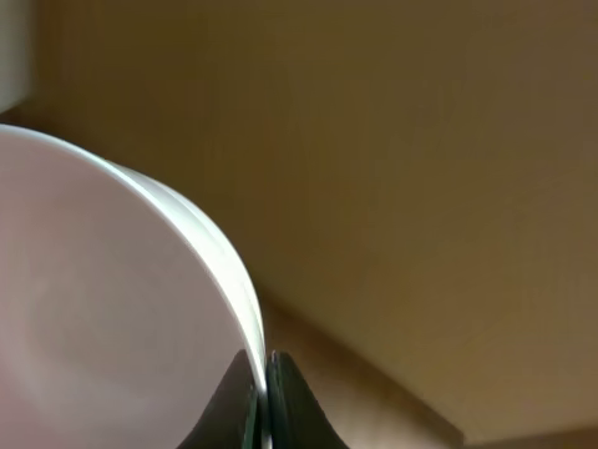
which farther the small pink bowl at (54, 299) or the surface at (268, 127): surface at (268, 127)
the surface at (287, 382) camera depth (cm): 8
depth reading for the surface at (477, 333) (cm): 46
